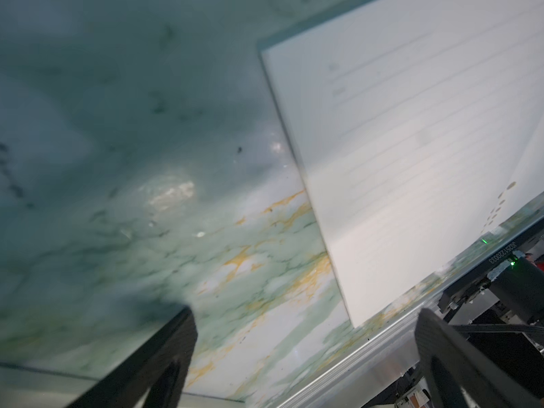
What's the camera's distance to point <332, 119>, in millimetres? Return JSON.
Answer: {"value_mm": 67}
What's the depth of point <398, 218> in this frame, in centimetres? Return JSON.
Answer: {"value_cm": 11.5}
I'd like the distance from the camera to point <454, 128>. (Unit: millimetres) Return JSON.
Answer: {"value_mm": 88}
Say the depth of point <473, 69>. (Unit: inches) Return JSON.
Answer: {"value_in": 2.9}
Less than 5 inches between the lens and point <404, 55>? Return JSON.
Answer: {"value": true}
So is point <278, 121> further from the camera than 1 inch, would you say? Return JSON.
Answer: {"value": true}
